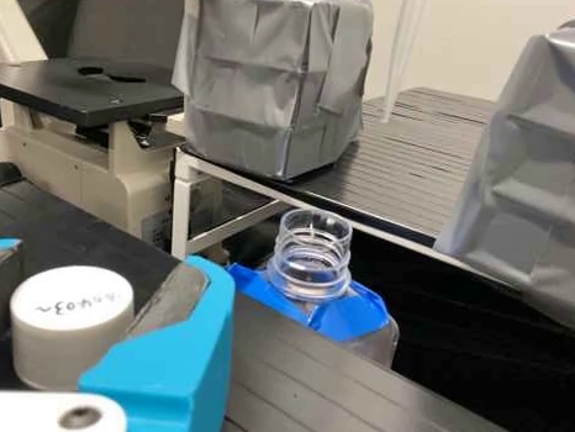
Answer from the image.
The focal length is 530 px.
Q1. What is the depth value of pixel (348, 358)? I need it in inches. Roughly is fine. Number only.
A1. 8

Q2. What is the true 3D distance from pixel (74, 114) to pixel (279, 380)? I need it in inches. Roughly is fine. Number only.
A2. 11

Q3. How far does the camera sit from pixel (278, 100)? I need it in inches. Roughly is fine. Number only.
A3. 13

